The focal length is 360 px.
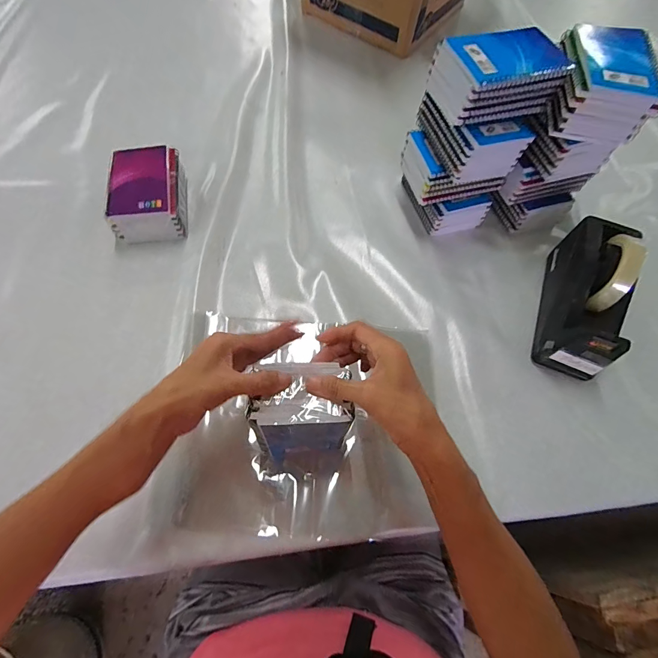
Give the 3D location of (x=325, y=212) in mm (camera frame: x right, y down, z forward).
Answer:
(-6, -188, 584)

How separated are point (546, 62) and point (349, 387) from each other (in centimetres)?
43.2

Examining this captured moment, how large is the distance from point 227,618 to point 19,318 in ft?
1.53

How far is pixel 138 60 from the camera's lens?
0.77m

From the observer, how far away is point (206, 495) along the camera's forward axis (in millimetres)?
404

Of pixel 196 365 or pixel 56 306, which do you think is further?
pixel 56 306

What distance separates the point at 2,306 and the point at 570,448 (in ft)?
2.49

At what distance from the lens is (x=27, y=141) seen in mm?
627

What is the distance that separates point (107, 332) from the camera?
474 mm

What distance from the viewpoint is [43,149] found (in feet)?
2.01

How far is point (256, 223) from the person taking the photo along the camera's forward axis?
559 mm

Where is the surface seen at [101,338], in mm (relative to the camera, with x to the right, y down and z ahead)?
(-295, 13, 471)

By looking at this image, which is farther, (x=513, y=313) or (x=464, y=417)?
(x=513, y=313)

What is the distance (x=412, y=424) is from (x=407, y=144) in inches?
16.91

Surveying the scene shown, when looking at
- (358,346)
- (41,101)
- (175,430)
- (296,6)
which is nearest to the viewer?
(175,430)

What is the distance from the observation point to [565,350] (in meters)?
0.46

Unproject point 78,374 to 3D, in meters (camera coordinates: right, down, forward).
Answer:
(-0.315, 0.058, 0.456)

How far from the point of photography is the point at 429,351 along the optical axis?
0.49m

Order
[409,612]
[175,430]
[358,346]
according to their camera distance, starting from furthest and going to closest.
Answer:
[409,612], [358,346], [175,430]

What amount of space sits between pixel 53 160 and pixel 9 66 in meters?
0.29

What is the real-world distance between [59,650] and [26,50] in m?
1.29

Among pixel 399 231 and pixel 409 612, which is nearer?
pixel 409 612

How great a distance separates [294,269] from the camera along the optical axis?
21.17 inches
